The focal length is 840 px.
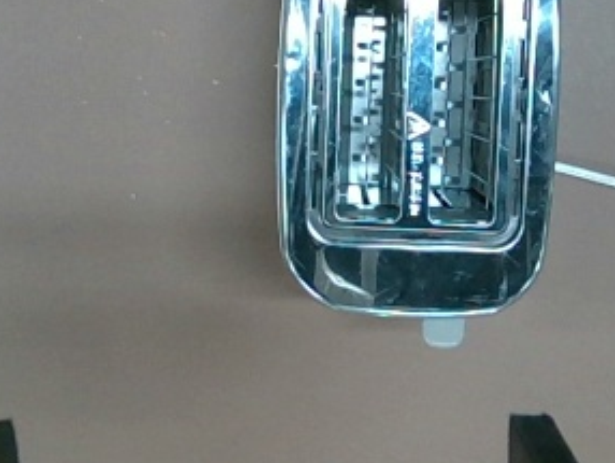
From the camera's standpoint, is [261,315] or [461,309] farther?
[261,315]

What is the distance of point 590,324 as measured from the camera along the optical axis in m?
0.654

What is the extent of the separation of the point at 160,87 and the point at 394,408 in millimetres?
310

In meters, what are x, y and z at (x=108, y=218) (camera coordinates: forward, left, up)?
(0.657, 0.155, 0.011)

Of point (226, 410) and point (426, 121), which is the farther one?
point (226, 410)

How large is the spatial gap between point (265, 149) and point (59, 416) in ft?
0.887

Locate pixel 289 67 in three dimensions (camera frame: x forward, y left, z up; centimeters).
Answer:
(45.1, 1.0, 9.0)

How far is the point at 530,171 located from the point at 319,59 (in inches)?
5.17

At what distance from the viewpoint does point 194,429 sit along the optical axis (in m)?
0.683

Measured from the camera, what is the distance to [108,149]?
647mm

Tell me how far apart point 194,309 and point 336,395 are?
130 mm

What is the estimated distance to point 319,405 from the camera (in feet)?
2.217

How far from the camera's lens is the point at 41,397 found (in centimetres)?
68.4

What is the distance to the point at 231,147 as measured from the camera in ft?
2.110

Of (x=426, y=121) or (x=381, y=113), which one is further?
(x=381, y=113)

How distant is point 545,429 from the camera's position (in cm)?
14.1

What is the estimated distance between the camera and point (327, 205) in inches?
18.29

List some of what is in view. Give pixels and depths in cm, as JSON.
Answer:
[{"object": "toaster", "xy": [422, 128], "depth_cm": 45.3}]
